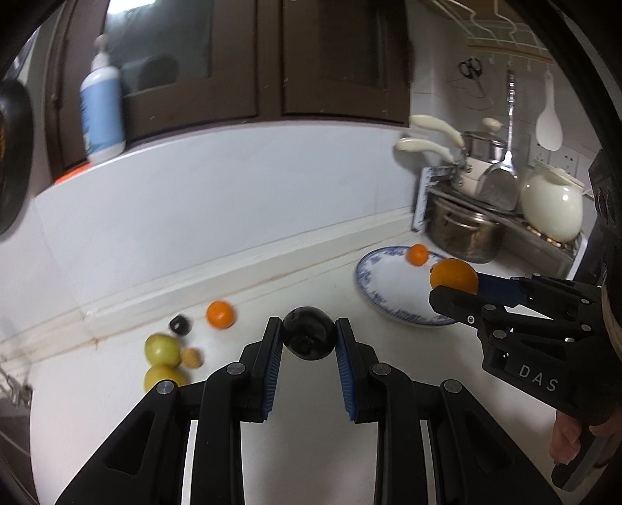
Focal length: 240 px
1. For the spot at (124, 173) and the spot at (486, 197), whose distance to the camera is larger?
The spot at (486, 197).
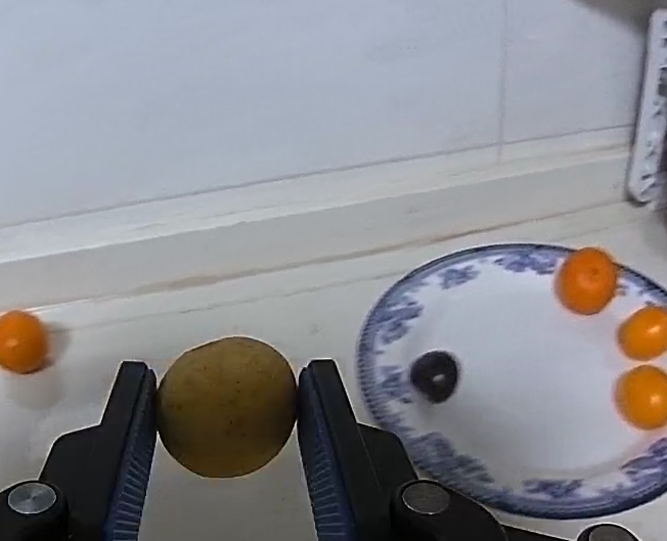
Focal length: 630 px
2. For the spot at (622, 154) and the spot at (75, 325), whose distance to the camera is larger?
The spot at (622, 154).
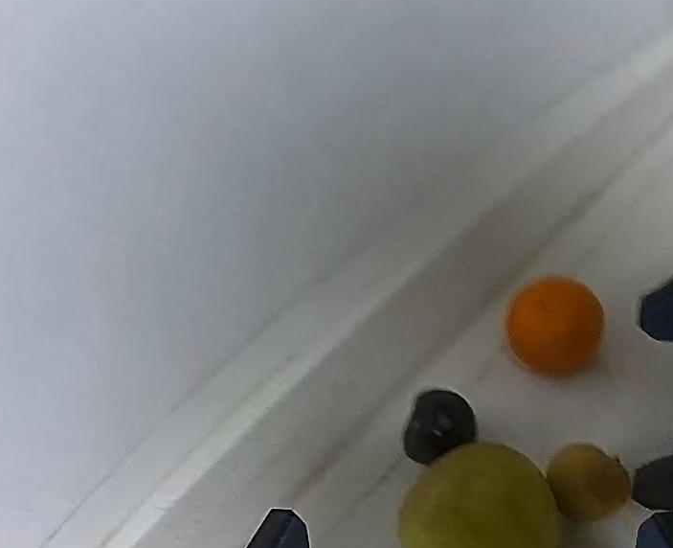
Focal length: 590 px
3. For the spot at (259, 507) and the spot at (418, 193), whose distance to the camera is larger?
The spot at (418, 193).
